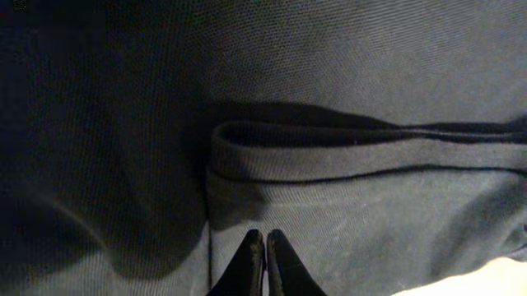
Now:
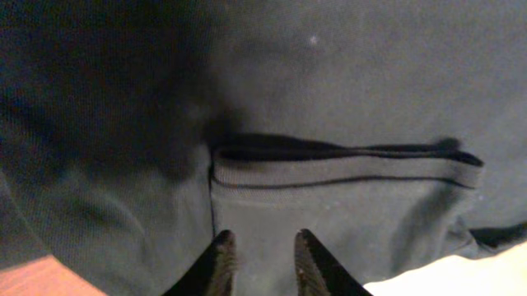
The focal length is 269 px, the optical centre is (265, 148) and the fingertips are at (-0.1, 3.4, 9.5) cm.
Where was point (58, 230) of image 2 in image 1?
out of view
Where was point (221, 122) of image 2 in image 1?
[223, 85]
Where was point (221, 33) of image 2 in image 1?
out of view
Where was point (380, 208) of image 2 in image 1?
[429, 205]
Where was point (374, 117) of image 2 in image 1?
[440, 84]
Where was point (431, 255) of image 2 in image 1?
[482, 260]
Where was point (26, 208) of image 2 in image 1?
out of view
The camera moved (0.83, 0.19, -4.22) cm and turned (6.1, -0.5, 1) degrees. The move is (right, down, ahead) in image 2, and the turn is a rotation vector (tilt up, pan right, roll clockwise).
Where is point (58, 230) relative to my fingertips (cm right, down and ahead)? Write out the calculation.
Match in image 1: out of view, so can't triangulate
Depth by eye ≈ 11.2 cm
Right of the camera ≈ -8.8 cm
Down from the camera ≈ 3.5 cm
Offset = (right, down, depth) − fingertips = (-8.8, 3.5, 11.2) − (-0.1, 3.4, 9.5) = (-8.7, 0.1, 1.7) cm
Between the fingers? no
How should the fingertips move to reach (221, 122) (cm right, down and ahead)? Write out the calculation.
Match in image 1: (223, 85)
Lens distortion: small
Without the rotation = (223, 85) rotated by (-6.1, 0.5, -1) degrees = (225, 115)
Disparity in y = 115 − 122 = -7 px, too small to triangulate
Depth by eye ≈ 12.6 cm
Right of the camera = (x − centre x) × depth ÷ focal length = (221 − 265) × 12.6 ÷ 269 = -2.1 cm
Down from the camera = (y − centre y) × depth ÷ focal length = (122 − 148) × 12.6 ÷ 269 = -1.2 cm
Offset = (right, down, depth) − fingertips = (-2.1, -1.2, 12.6) − (-0.1, 3.4, 9.5) = (-2.0, -4.6, 3.1) cm
Between the fingers? no
